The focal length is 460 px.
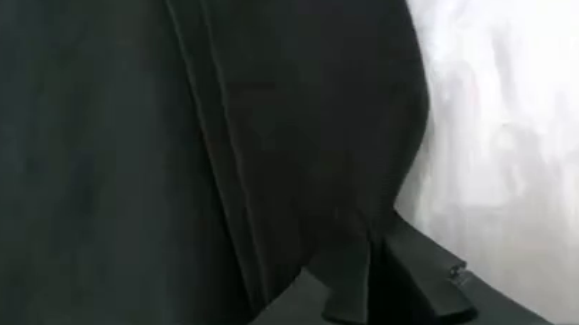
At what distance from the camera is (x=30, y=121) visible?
0.488ft

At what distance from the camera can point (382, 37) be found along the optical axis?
0.115 meters

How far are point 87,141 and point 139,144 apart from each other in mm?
19

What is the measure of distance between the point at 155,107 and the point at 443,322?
10.2 centimetres

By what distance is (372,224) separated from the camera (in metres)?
0.098

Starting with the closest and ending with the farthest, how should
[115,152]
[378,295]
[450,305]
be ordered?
[450,305] < [378,295] < [115,152]

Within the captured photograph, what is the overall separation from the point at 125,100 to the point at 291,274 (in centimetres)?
7.1

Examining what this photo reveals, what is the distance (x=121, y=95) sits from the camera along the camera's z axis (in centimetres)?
13.9

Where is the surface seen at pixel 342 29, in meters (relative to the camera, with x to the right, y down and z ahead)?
(0.014, -0.035, 0.118)

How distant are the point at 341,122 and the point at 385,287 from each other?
4.4 cm

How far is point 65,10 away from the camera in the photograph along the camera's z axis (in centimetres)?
15.0

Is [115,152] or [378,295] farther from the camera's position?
[115,152]

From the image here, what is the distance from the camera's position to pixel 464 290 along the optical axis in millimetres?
66

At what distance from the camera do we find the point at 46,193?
14.3cm

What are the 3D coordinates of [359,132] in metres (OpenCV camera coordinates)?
(0.018, -0.007, 0.113)

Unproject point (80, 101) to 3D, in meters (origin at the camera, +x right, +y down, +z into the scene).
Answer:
(-0.063, -0.019, 0.144)

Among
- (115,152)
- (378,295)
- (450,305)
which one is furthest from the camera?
(115,152)

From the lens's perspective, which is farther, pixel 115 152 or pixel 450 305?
pixel 115 152

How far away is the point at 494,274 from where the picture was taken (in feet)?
0.324

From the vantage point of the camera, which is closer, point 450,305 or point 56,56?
point 450,305

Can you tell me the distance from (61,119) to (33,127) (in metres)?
0.010

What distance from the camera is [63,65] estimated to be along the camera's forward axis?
148mm
